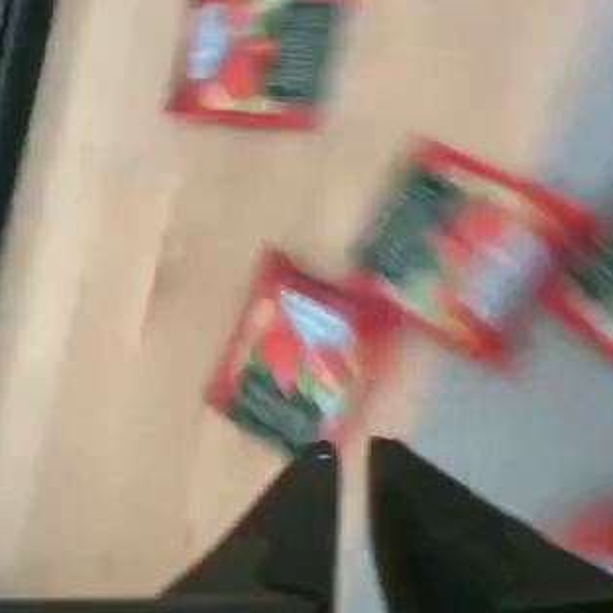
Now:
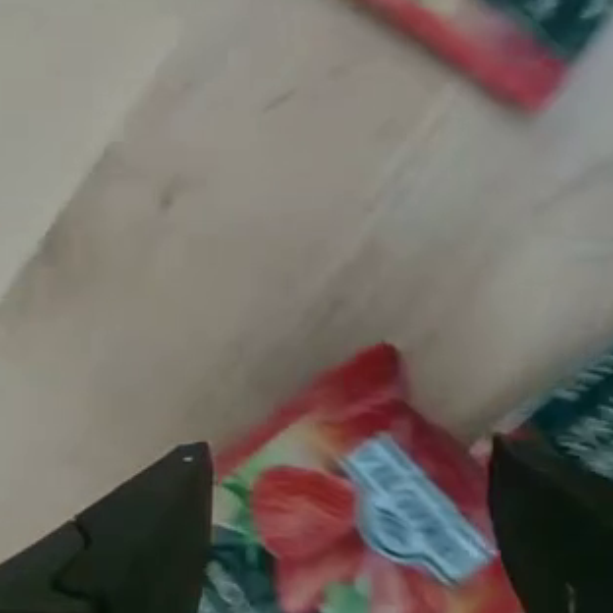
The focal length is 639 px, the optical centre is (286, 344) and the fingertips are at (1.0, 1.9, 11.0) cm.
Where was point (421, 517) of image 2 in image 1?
[317, 315]
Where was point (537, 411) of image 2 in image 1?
[365, 250]
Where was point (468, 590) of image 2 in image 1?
[351, 341]
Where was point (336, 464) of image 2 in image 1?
[280, 314]
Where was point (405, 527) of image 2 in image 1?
[316, 328]
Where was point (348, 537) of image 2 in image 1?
[296, 345]
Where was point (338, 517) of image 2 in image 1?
[289, 338]
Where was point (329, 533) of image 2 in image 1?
[288, 347]
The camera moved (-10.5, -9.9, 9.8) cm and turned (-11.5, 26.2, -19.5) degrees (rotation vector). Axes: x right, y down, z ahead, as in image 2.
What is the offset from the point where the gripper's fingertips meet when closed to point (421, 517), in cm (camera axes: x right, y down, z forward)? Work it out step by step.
Match in image 1: (317, 315)
Lens distortion: small
With the camera's turn undone = (317, 315) rotated by (11.5, -26.2, 19.5) degrees = (44, 135)
Shift in y = 135 − 517 = -382 px
Pixels from centre = 135 − 344 = -209 px
Depth = (focal length × move down − pixels from centre × move ahead) ÷ shift = (639 × (-9.9) − (-209) × 9.8) ÷ (-382) = (-6326.1 − (-2048.2)) ÷ (-382) = -4277.9 ÷ (-382) = 11.2 cm
Right of the camera = (x − centre x) × depth ÷ focal length = (421 − 286) × 11.2 ÷ 639 = 2.4 cm
Down from the camera = (y − centre y) × depth ÷ focal length = (517 − 344) × 11.2 ÷ 639 = 3.0 cm
From the fingertips = (right, down, depth) − fingertips = (2.4, 3.0, 11.2) − (1.0, 1.9, 11.0) = (1.4, 1.1, 0.2) cm
Between the fingers? maybe
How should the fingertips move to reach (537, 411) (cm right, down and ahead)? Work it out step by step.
Match in image 1: (365, 250)
Lens distortion: small
With the camera's turn undone = (365, 250) rotated by (11.5, -26.2, 19.5) degrees = (120, 90)
Shift in x = 120 − 537 = -417 px
Pixels from centre = 120 − 286 = -166 px
Depth = (focal length × move right − pixels from centre × move ahead) ÷ shift = (639 × (-10.5) − (-166) × 9.8) ÷ (-417) = (-6709.5 − (-1626.8)) ÷ (-417) = -5082.7 ÷ (-417) = 12.2 cm
Right of the camera = (x − centre x) × depth ÷ focal length = (537 − 286) × 12.2 ÷ 639 = 4.8 cm
Down from the camera = (y − centre y) × depth ÷ focal length = (411 − 344) × 12.2 ÷ 639 = 1.3 cm
From the fingertips = (right, down, depth) − fingertips = (4.8, 1.3, 12.2) − (1.0, 1.9, 11.0) = (3.8, -0.6, 1.2) cm
Between the fingers? maybe
